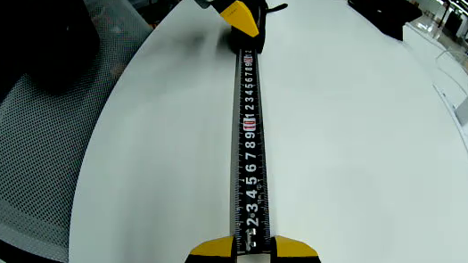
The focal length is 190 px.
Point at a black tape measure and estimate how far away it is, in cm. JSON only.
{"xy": [250, 186], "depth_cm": 12.7}
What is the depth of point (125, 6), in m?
0.233
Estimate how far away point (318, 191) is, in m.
0.149
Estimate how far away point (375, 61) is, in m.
0.254
